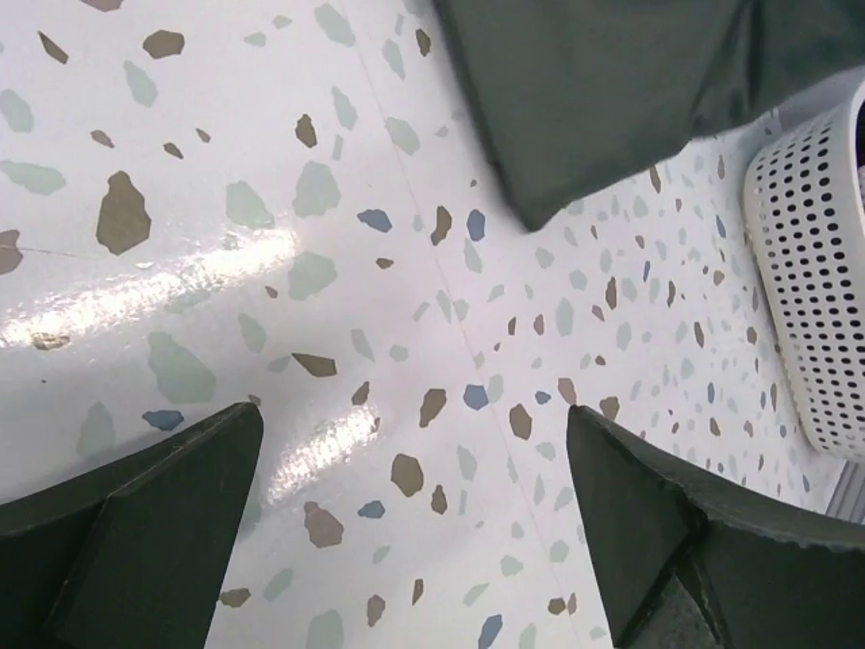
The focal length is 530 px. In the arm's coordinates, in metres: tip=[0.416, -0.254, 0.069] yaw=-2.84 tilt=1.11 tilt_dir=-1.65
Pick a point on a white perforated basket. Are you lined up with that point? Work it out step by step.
White perforated basket: at (803, 202)
Where the gripper would land if lowered vertically: (320, 412)
Offset right in the image ≈ 0.377 m
Offset up in the image ≈ 0.158 m
Image right, in the arm's axes = (cos(yaw), sin(yaw)) = (cos(-2.84), sin(-2.84)) = (-0.955, -0.297)
Image up, in the arm's axes = (-sin(yaw), cos(yaw)) = (0.297, -0.955)
Move = offset right * image right + offset up * image up = 0.377 * (-0.955, -0.297) + 0.158 * (0.297, -0.955) = (-0.313, -0.263) m
Target = tip + move = (0.416, -0.254) + (-0.313, -0.263) = (0.103, -0.517) m
Distance to move = sqrt((-0.313)^2 + (-0.263)^2) = 0.409 m
Lined up (within 0.02 m)? 0.409 >= 0.02, so no
